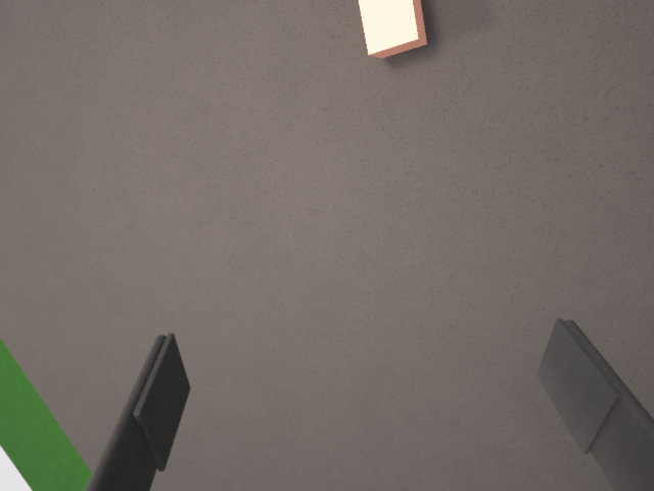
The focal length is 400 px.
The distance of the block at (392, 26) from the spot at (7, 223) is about 65 cm.
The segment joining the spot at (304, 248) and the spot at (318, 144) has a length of 11 cm.
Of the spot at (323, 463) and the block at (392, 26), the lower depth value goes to the block at (392, 26).
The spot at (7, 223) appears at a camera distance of 62 cm.
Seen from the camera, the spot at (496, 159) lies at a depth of 32 cm.
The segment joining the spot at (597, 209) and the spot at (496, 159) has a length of 8 cm.
